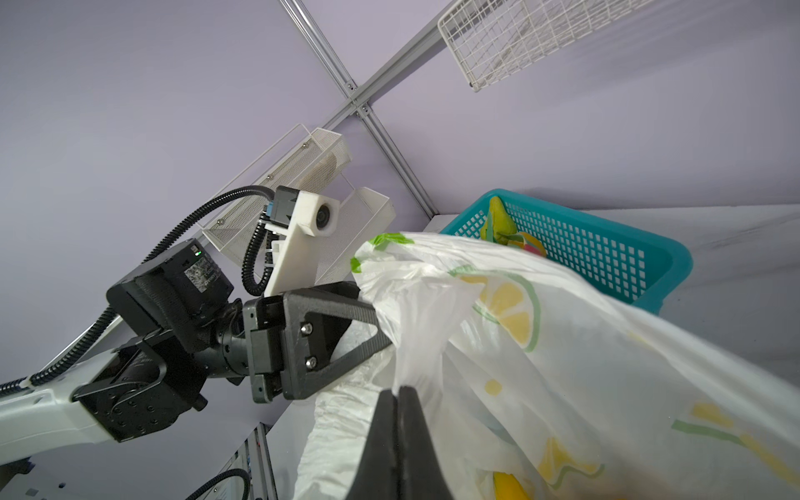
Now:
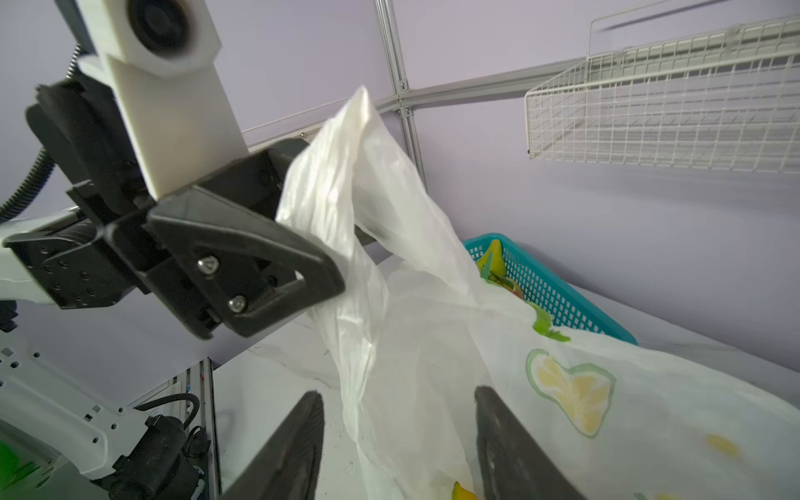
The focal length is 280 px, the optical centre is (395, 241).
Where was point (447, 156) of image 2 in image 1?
[419, 135]
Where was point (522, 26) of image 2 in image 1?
out of view
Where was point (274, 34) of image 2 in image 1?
[207, 95]
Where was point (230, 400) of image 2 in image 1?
[284, 460]
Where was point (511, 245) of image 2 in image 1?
[510, 196]
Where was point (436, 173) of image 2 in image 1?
[416, 157]
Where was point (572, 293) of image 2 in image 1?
[590, 221]
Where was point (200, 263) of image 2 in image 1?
moved
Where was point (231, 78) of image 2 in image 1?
[182, 154]
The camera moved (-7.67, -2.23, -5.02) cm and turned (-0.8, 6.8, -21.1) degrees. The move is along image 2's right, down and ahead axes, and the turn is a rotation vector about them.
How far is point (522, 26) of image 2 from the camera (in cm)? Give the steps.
In image 1: out of view, so can't triangulate
Estimated depth ≈ 47.6 cm
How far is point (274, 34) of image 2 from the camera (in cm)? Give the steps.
In image 1: (207, 95)
Lens distortion: small, but non-square pixels can throw off triangulation
Estimated depth ≈ 60.0 cm
